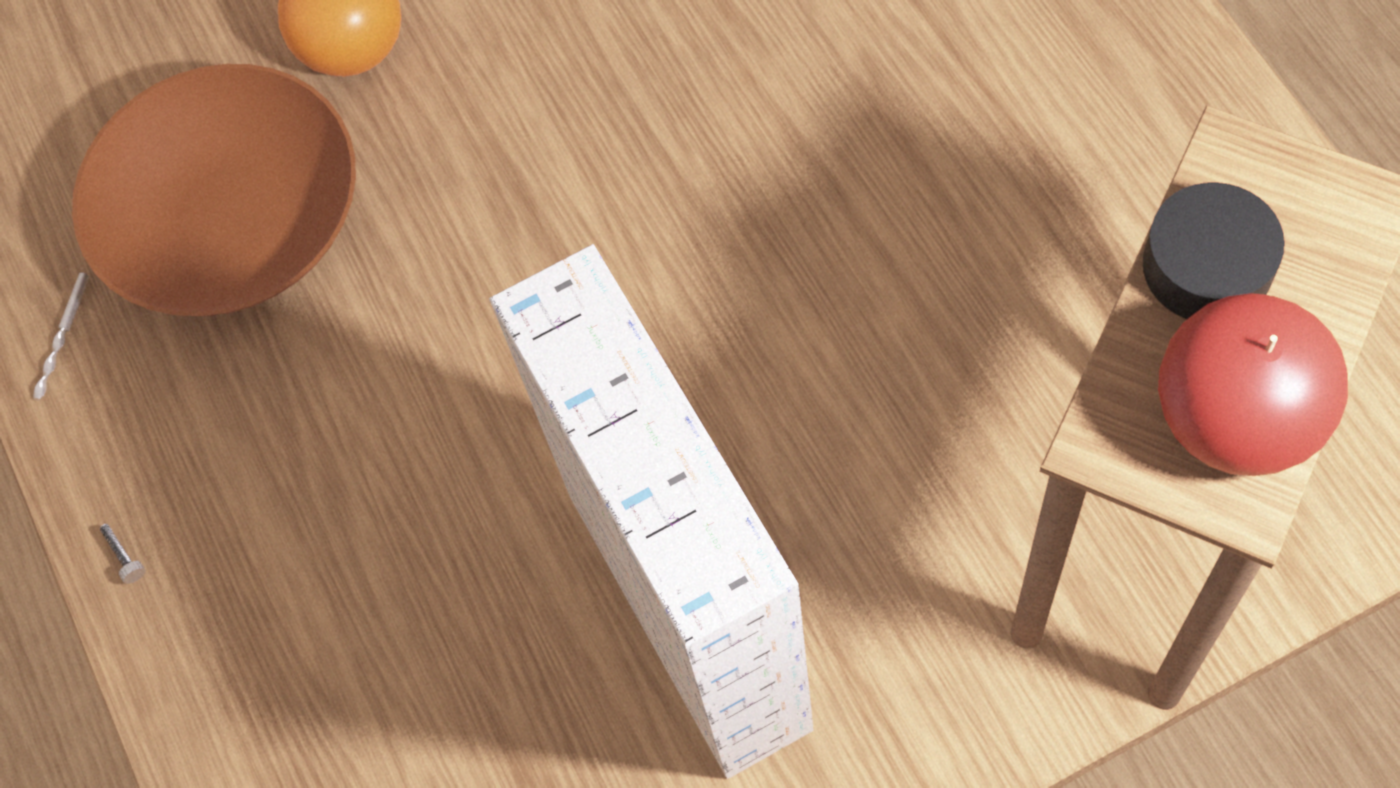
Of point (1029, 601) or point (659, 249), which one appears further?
point (659, 249)

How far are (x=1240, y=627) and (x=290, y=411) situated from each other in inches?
22.57

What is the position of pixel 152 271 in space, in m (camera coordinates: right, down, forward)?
(-0.344, -0.077, 1.190)

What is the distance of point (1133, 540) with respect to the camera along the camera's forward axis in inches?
42.59

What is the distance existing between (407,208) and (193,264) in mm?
139

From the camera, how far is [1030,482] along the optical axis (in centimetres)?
110.1

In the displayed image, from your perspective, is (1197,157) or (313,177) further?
(313,177)

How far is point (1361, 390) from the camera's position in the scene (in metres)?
1.107

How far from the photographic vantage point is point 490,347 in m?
1.163

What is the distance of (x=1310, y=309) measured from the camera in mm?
812

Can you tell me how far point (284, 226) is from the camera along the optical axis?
120.5 centimetres

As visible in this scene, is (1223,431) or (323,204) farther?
(323,204)

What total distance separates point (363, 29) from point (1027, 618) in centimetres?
55.5

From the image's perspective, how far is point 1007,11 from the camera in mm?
1230

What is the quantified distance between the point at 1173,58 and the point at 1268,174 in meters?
0.389

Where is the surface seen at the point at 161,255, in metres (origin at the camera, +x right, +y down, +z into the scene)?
(-0.341, -0.088, 1.201)

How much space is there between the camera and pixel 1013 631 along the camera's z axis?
1052mm

